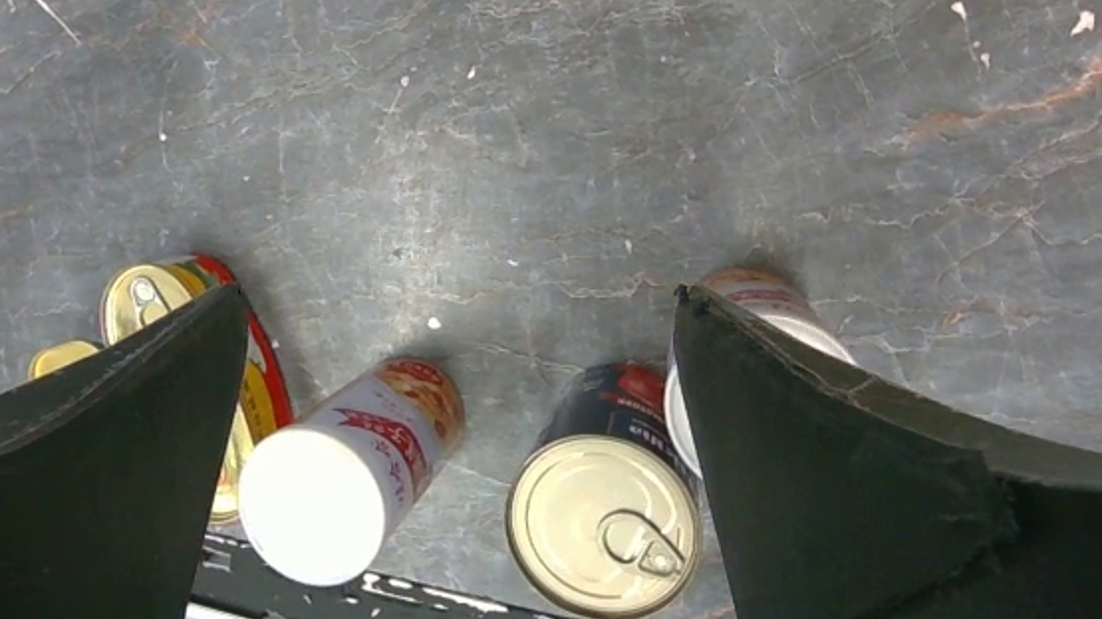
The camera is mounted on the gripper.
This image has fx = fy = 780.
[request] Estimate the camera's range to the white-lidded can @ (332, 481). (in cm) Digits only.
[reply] 31
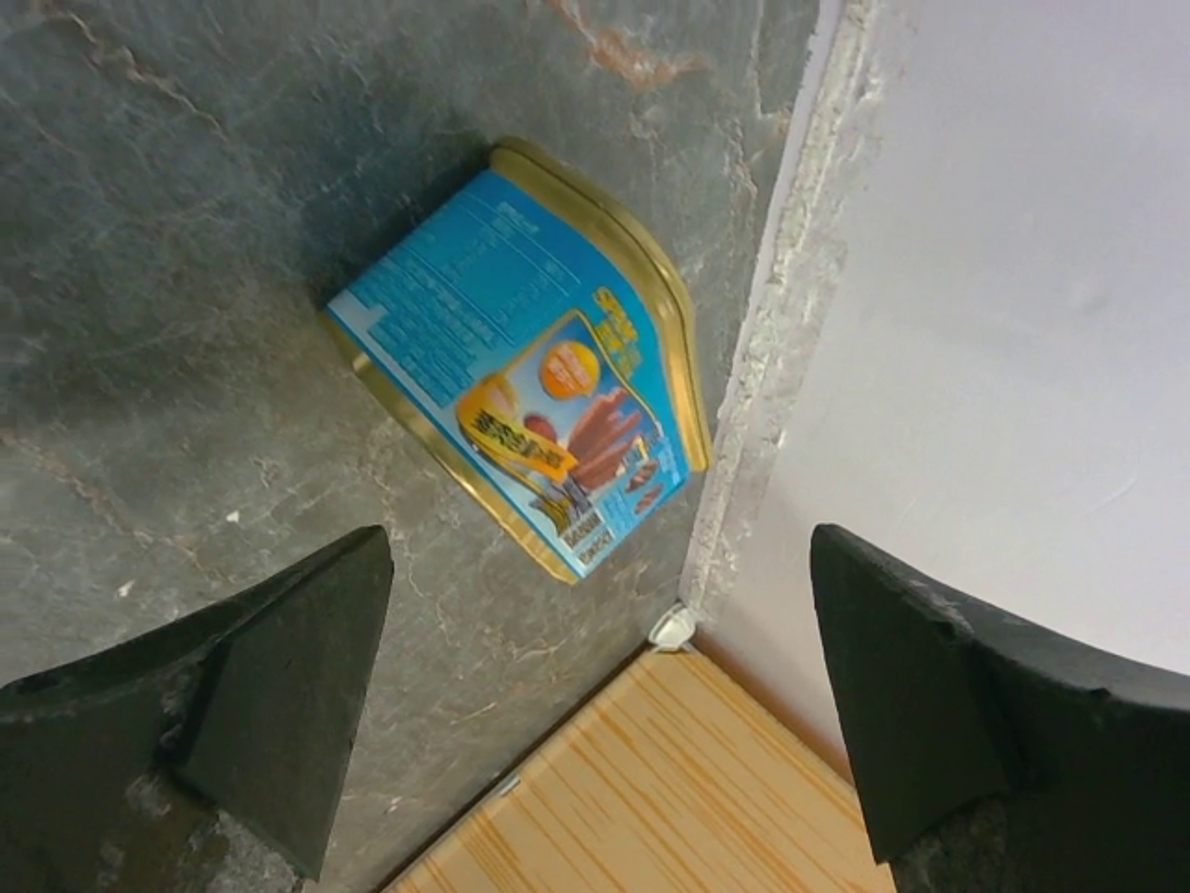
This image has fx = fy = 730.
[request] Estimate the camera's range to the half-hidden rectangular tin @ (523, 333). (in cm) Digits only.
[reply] 12
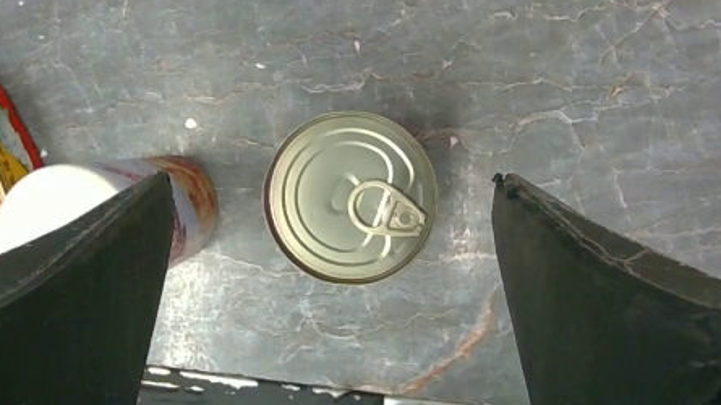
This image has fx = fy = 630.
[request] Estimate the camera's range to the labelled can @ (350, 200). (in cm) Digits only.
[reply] 27
